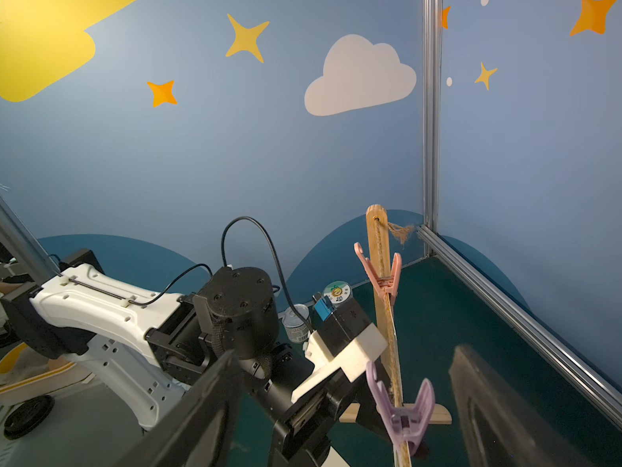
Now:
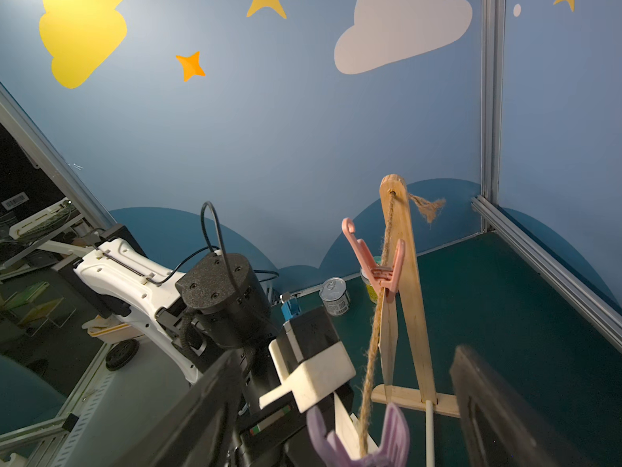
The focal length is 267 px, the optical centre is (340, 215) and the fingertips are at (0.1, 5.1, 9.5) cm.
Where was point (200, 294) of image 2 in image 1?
[228, 304]
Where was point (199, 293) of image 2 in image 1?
[226, 303]
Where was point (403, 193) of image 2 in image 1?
[385, 220]
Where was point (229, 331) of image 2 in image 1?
[244, 344]
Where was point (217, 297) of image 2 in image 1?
[246, 306]
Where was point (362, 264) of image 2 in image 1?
[370, 275]
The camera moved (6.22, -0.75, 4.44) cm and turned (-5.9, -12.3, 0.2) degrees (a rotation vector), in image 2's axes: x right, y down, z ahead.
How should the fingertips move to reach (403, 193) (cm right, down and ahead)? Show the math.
Match in image 1: (385, 220)
Lens distortion: small
With the camera's turn undone = (385, 220) rotated by (5.9, 12.3, -0.2) degrees = (447, 192)
Shift in x = 447 - 403 = 44 px
Pixels from centre = 447 - 340 = 107 px
Depth = (focal length × move right - pixels from centre × move ahead) / shift = (267 × 6.22 - 107 × 4.44) / 44 = (1660.74 - 475.08) / 44 = 1185.66 / 44 = 26.9 cm
Right of the camera ≈ 6.3 cm
Down from the camera ≈ -2.0 cm
Offset = (right, down, depth) - fingertips = (6.3, -2.0, 26.9) - (0.1, 5.1, 9.5) = (6.2, -7.1, 17.4) cm
Is that point where the fingertips would close? no
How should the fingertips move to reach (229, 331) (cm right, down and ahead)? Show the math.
Match in image 1: (244, 344)
Lens distortion: small
With the camera's turn undone = (244, 344) rotated by (5.9, 12.3, -0.2) degrees = (308, 306)
Shift in x = 308 - 229 = 79 px
Pixels from centre = 308 - 340 = -32 px
Depth = (focal length × move right - pixels from centre × move ahead) / shift = (267 × 6.22 - (-32) × 4.44) / 79 = (1660.74 - (-142.08)) / 79 = 1802.82 / 79 = 22.8 cm
Right of the camera ≈ -9.6 cm
Down from the camera ≈ 9.3 cm
Offset = (right, down, depth) - fingertips = (-9.6, 9.3, 22.8) - (0.1, 5.1, 9.5) = (-9.7, 4.2, 13.3) cm
Is that point where the fingertips would close? no
